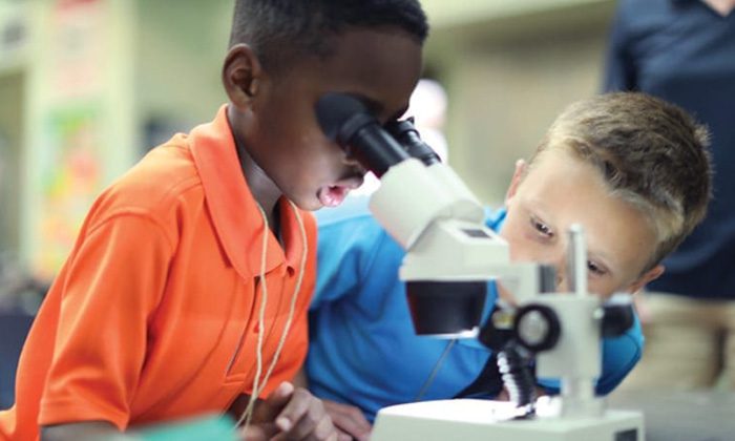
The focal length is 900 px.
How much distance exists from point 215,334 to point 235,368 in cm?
6

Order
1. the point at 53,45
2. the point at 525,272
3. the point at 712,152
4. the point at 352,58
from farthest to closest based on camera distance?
the point at 53,45 > the point at 712,152 > the point at 352,58 > the point at 525,272

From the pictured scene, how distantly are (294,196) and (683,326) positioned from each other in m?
1.15

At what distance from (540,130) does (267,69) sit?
277 centimetres

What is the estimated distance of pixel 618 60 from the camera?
5.39 ft

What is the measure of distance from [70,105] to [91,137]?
0.67 feet

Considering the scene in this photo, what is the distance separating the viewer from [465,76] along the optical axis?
3584 millimetres

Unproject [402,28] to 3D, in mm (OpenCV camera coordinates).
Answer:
(28, -152, 713)

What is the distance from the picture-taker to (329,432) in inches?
31.9

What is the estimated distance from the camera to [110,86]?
3.85 metres

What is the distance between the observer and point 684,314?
1.67 m

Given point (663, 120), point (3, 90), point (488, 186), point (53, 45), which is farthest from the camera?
point (3, 90)

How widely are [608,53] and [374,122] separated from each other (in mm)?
1163

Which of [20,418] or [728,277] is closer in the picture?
[20,418]

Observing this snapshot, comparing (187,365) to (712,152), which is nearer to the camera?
(187,365)

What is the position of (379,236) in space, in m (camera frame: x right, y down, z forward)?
(0.01, 0.02, 1.07)

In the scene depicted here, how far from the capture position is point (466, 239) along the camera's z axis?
0.56m

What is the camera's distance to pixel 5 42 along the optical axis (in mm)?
4512

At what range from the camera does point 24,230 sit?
4324 mm

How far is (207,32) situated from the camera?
4.14 metres

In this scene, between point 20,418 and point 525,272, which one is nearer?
point 525,272

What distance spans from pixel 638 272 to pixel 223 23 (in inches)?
133

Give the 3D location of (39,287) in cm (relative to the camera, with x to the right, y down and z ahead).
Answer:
(-111, 23, 305)
